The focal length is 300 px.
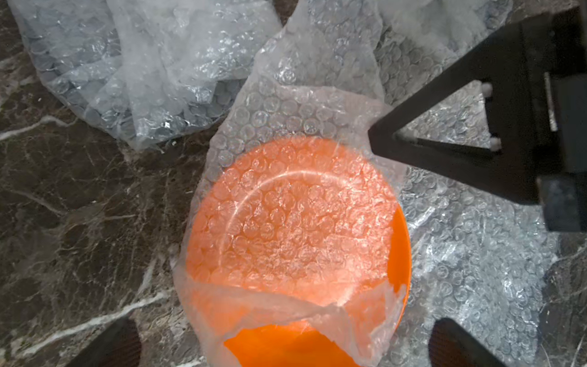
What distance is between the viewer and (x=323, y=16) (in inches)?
8.60

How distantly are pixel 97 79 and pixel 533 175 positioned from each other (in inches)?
8.64

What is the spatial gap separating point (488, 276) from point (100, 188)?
29.6 centimetres

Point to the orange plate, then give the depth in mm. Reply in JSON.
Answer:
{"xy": [299, 245], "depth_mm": 198}

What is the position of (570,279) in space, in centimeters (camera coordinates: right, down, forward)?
(24.2, 7.8, 28.1)

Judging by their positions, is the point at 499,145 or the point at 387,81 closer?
the point at 499,145

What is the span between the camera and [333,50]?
0.221 metres

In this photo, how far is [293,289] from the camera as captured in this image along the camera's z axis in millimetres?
195

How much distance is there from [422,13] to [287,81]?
121 millimetres

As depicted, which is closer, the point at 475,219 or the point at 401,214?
the point at 401,214

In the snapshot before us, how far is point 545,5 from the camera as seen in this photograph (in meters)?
0.300

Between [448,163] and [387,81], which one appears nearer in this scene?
[448,163]

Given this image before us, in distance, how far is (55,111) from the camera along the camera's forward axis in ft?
0.599

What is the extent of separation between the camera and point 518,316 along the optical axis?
0.862 feet

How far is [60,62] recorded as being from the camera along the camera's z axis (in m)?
0.167

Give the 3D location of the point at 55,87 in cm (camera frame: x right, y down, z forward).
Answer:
(-13.6, -5.1, 16.5)

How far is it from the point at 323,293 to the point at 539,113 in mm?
144

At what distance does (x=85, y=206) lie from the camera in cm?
18.4
